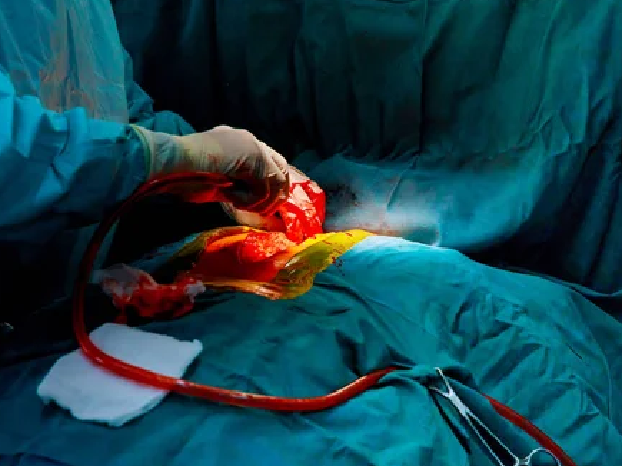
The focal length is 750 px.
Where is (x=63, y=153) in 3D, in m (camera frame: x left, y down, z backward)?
(0.26, -0.08, -0.77)

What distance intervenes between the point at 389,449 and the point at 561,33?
0.97 m

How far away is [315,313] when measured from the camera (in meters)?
0.99

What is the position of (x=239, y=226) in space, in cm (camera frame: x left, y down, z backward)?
(13, -1, -137)

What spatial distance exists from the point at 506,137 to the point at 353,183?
32cm

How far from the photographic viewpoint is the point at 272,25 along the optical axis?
5.20 feet

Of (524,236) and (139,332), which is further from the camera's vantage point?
(524,236)

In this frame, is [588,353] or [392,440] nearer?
[392,440]

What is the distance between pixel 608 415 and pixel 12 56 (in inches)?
36.7

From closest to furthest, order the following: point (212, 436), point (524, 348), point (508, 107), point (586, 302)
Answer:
point (212, 436) → point (524, 348) → point (586, 302) → point (508, 107)

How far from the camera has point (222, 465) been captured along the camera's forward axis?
74cm

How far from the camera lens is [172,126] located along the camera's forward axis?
1456 mm

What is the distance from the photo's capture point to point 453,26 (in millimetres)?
1503

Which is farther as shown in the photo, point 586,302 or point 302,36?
point 302,36

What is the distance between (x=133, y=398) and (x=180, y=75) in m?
1.03

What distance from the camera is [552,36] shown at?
1444 millimetres

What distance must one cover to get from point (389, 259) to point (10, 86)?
66 cm

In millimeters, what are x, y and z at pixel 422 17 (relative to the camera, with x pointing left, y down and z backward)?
(-225, -435, -1513)

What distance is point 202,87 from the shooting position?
5.44 ft

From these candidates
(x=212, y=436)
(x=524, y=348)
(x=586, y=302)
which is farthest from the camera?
(x=586, y=302)

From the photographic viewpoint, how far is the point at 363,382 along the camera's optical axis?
0.87 meters

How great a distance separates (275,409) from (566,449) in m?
0.41

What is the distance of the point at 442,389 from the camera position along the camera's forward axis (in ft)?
2.95
